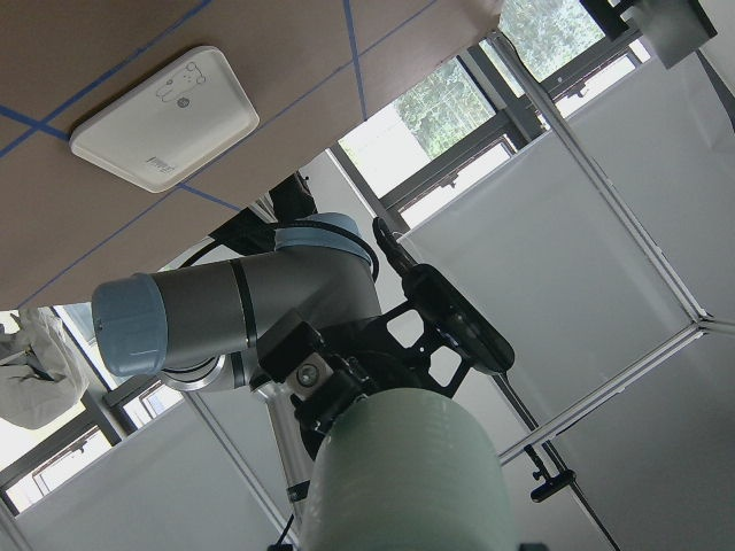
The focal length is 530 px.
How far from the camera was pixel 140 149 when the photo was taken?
764mm

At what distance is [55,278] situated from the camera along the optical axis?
1.005 metres

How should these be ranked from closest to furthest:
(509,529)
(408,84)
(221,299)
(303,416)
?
(509,529), (303,416), (221,299), (408,84)

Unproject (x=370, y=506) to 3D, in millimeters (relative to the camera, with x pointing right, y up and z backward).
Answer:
(1, -59, -136)

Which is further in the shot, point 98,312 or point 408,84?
point 408,84

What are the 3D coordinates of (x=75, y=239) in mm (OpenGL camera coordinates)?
(-496, 65, -905)

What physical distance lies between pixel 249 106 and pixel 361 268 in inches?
19.49

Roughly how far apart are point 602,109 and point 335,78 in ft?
6.498

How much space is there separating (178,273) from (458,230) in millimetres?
2293

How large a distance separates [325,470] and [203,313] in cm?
25.0

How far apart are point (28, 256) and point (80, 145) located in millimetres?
300

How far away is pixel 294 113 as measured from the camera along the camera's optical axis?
1010mm

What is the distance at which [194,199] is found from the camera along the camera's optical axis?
1.090m

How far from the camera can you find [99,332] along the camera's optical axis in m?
0.364

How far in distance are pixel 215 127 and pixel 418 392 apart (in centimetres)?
76.6

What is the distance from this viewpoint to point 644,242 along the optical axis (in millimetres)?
1319

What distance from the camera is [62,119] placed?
60.4cm

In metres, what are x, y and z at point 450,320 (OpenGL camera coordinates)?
(0.052, -0.027, -0.330)

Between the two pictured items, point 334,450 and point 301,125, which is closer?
point 334,450

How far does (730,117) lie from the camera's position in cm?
249.9

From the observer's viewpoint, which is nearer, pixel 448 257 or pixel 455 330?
pixel 455 330

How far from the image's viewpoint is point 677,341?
4.338 ft

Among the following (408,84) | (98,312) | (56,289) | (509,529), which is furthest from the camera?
(408,84)
